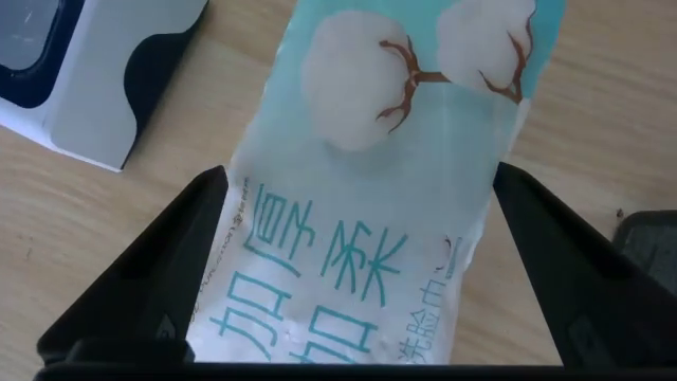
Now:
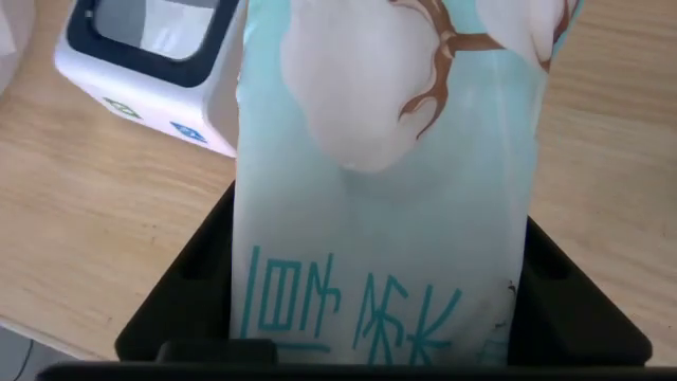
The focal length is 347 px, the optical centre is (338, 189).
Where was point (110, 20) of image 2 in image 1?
out of view
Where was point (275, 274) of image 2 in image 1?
moved
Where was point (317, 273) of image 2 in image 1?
moved
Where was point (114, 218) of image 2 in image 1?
out of view
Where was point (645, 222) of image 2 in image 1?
hidden
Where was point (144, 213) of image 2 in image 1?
[19, 223]
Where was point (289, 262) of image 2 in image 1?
moved
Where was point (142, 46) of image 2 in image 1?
out of view
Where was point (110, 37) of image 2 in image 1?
out of view
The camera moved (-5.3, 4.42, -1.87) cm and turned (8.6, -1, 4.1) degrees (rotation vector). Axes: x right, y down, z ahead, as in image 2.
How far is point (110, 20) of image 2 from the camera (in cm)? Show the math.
In image 1: out of view, so can't triangulate
Estimated depth ≈ 17.1 cm
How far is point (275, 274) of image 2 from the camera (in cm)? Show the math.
In image 1: it moved, so can't triangulate
Estimated depth ≈ 7.6 cm
